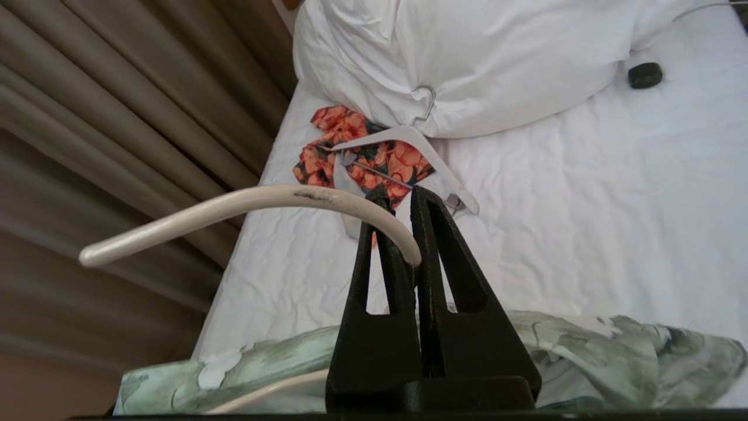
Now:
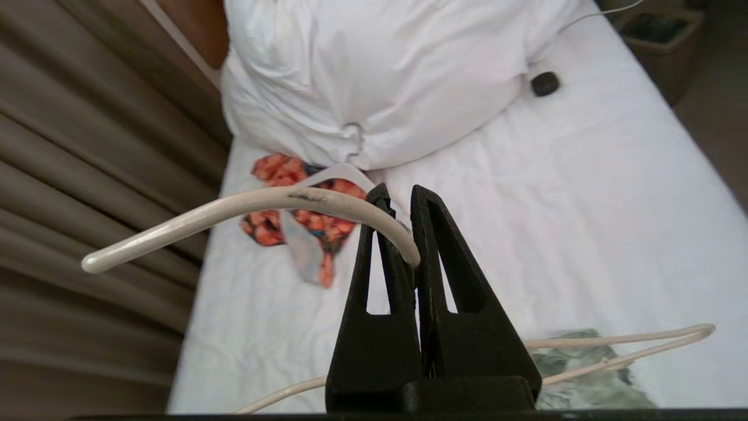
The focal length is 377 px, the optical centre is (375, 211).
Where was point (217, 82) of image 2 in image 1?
[291, 23]
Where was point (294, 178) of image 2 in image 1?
[354, 133]
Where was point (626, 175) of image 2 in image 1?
[721, 190]
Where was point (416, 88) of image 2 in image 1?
[502, 58]
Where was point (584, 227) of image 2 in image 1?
[658, 237]
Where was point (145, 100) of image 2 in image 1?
[216, 32]
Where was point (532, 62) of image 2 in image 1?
[635, 49]
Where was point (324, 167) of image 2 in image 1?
[386, 127]
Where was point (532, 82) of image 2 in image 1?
[630, 71]
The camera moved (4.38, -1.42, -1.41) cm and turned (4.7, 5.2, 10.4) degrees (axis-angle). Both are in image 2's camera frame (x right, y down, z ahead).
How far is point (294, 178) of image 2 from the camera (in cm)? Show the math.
Same point in image 1: (354, 133)
Lens distortion: small
With the camera's turn undone = (354, 133) rotated by (-4.7, -5.2, -10.4) degrees = (309, 172)
Parallax in x = 309 - 294 = 15 px
Pixels from centre = 309 - 375 = -66 px
Depth = (focal length * move right - pixels from centre * move ahead) / parallax = (377 * 4.38 - (-66) * (-1.41)) / 15 = (1651.26 - 93.06) / 15 = 1558.2 / 15 = 103.9 cm
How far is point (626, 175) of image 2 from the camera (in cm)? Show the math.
Same point in image 1: (721, 190)
Lens distortion: small
With the camera's turn undone = (721, 190) rotated by (-4.7, -5.2, -10.4) degrees = (655, 167)
Parallax in x = 655 - 626 = 29 px
Pixels from centre = 655 - 375 = 280 px
Depth = (focal length * move right - pixels from centre * move ahead) / parallax = (377 * 4.38 - 280 * (-1.41)) / 29 = (1651.26 - (-394.8)) / 29 = 2046.06 / 29 = 70.6 cm
